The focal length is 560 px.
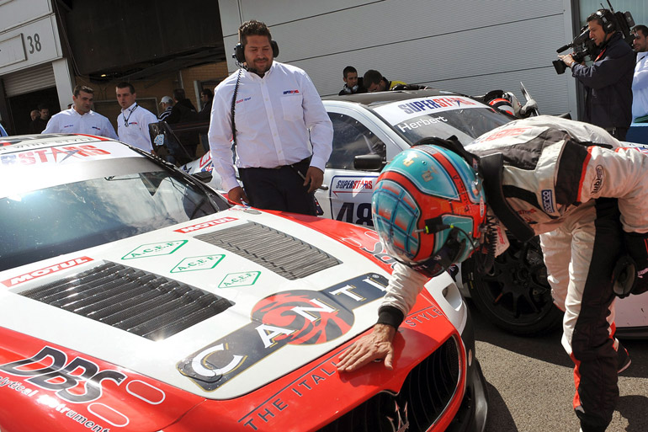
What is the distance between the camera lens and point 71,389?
5.35 feet

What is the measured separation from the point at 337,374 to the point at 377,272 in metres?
0.75

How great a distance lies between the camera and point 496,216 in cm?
191

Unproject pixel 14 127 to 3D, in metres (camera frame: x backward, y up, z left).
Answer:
(-18.84, 2.95, 10.32)

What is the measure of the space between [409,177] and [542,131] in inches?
20.2

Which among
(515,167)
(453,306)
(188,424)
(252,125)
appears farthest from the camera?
(252,125)

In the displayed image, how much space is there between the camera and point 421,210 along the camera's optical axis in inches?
69.2

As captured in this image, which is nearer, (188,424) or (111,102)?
(188,424)

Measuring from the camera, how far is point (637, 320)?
9.14ft

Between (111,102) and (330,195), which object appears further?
(111,102)

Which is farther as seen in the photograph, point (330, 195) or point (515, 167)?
point (330, 195)

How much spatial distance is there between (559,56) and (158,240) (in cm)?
467

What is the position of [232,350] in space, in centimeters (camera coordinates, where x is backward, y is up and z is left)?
(-181, -43, 29)

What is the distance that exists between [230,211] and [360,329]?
1401mm

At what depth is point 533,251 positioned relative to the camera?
3.13m

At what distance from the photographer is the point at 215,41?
1230 centimetres

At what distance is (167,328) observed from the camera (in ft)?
6.30

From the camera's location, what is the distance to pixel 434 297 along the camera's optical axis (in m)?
2.38

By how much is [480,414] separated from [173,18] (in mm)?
12625

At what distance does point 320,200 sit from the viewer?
4.26 metres

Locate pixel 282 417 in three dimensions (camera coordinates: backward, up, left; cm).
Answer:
(-160, -57, 12)

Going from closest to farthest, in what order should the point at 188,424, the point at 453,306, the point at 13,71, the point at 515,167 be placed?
the point at 188,424 < the point at 515,167 < the point at 453,306 < the point at 13,71

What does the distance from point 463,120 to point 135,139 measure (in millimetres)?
4242
